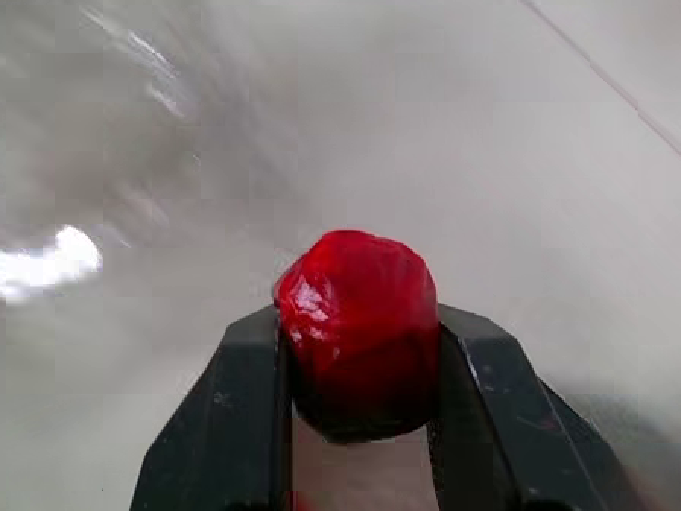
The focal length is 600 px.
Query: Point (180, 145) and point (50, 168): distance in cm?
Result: Roughly 5.7 cm
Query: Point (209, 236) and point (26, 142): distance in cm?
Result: Roughly 9.5 cm
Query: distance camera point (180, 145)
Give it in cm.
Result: Roughly 26.2 cm
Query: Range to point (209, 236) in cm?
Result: Roughly 24.7 cm
